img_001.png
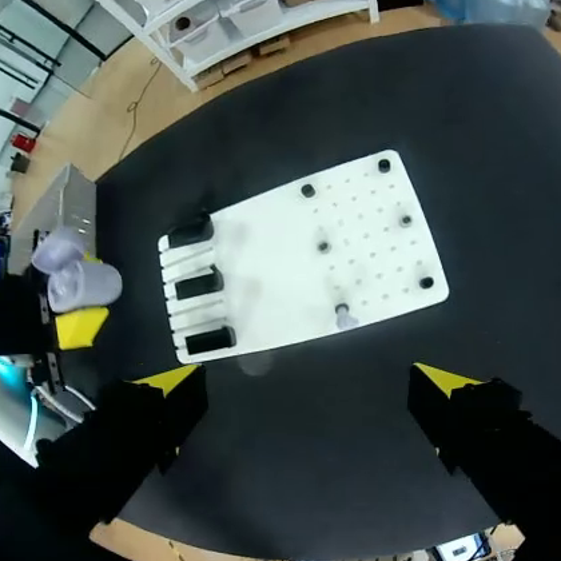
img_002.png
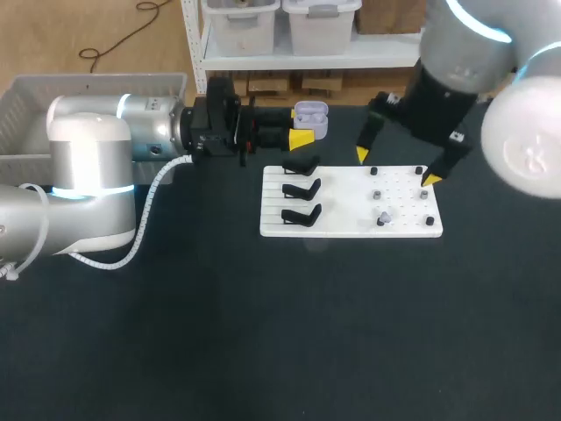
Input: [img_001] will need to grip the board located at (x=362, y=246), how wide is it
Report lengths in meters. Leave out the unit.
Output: 0.158
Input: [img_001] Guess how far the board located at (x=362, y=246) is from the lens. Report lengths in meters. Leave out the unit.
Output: 0.260
